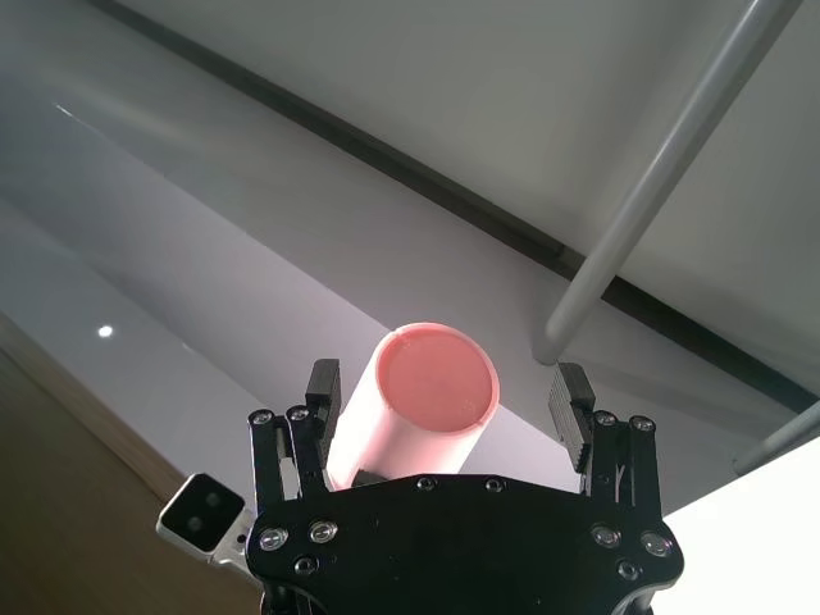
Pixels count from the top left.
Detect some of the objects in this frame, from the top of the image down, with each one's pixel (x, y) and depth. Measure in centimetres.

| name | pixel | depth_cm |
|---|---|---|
| grey metal pole | [761, 22] | 48.7 |
| pink cup | [426, 395] | 20.4 |
| grey metal pole | [786, 434] | 71.8 |

